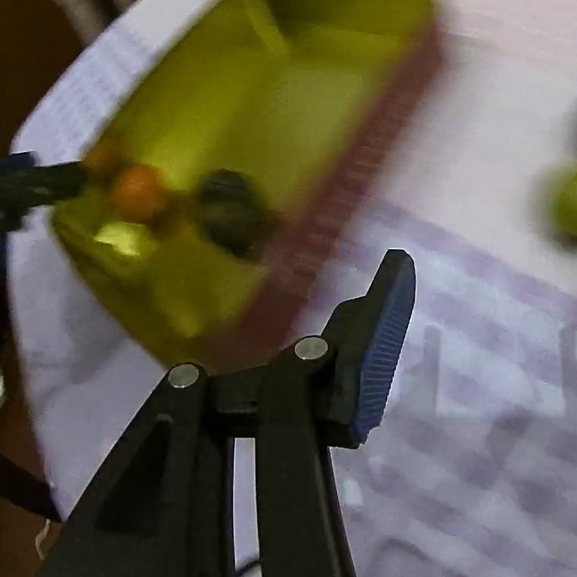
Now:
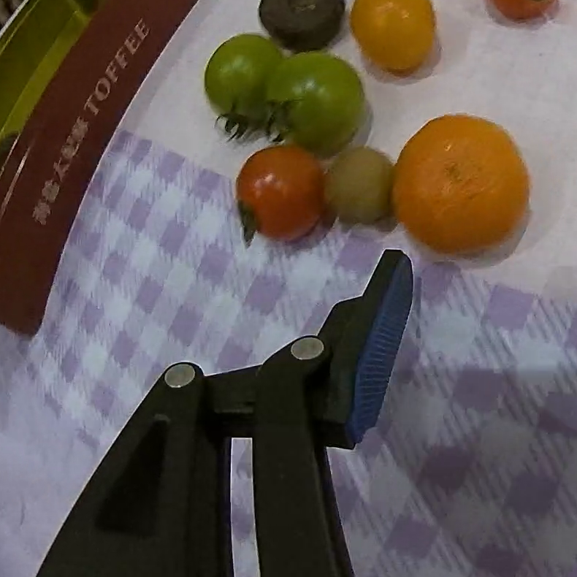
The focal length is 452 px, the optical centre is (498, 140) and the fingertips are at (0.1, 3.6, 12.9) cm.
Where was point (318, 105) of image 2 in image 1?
out of view
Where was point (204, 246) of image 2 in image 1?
[530, 347]
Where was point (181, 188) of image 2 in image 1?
[496, 288]
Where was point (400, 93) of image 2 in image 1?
out of view
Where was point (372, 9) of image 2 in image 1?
out of view
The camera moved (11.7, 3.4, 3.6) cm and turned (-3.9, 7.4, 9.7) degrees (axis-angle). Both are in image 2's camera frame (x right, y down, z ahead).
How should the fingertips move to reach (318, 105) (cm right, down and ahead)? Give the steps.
In image 1: out of view, so can't triangulate
Estimated depth ≈ 13.9 cm
Right of the camera ≈ -5.9 cm
Down from the camera ≈ -1.1 cm
Offset = (right, down, depth) − fingertips = (-5.9, -1.1, 13.9) − (0.1, 3.6, 12.9) = (-6.0, -4.7, 1.0) cm
Would the fingertips close on that exact spot? no
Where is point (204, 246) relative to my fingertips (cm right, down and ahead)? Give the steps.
In image 1: (530, 347)
Lens distortion: too large to triangulate
Estimated depth ≈ 13.9 cm
Right of the camera ≈ -11.0 cm
Down from the camera ≈ 3.9 cm
Offset = (right, down, depth) − fingertips = (-11.0, 3.9, 13.9) − (0.1, 3.6, 12.9) = (-11.1, 0.3, 1.0) cm
Would the fingertips close on that exact spot? no
